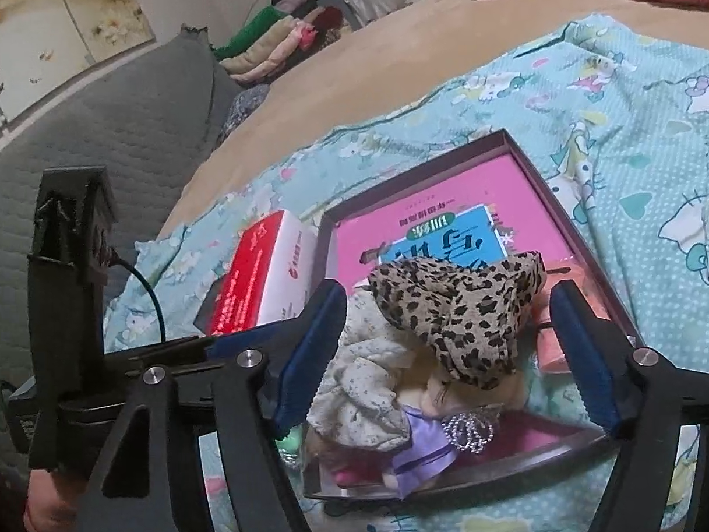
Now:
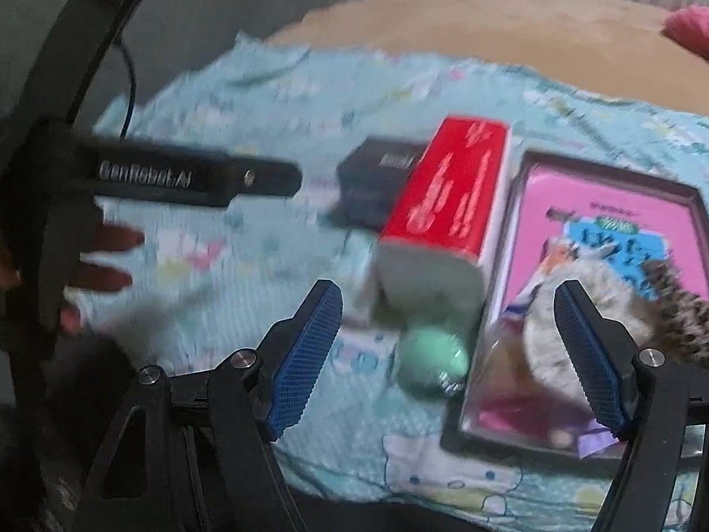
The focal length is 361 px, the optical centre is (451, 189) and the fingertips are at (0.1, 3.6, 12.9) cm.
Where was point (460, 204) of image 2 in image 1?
[237, 312]
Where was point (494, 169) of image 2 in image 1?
[266, 262]
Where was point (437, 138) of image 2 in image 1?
[235, 260]
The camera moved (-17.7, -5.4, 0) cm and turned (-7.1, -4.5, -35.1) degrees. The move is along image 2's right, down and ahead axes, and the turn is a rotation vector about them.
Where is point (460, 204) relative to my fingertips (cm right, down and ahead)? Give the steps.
Same point in image 1: (237, 312)
Lens distortion: too large to triangulate
Depth ≈ 26.2 cm
Right of the camera = (x - centre x) × depth / focal length = (460 - 451) × 26.2 / 361 = 0.7 cm
Down from the camera = (y - centre y) × depth / focal length = (204 - 189) × 26.2 / 361 = 1.1 cm
From the fingertips = (right, down, depth) - fingertips = (0.7, 1.1, 26.2) - (0.1, 3.6, 12.9) = (0.6, -2.5, 13.3) cm
Between the fingers? no
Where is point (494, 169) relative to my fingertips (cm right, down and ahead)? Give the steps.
Same point in image 1: (266, 262)
Lens distortion: too large to triangulate
Depth ≈ 29.8 cm
Right of the camera = (x - centre x) × depth / focal length = (494 - 451) × 29.8 / 361 = 3.5 cm
Down from the camera = (y - centre y) × depth / focal length = (169 - 189) × 29.8 / 361 = -1.7 cm
From the fingertips = (right, down, depth) - fingertips = (3.5, -1.7, 29.8) - (0.1, 3.6, 12.9) = (3.4, -5.3, 16.9) cm
Between the fingers? no
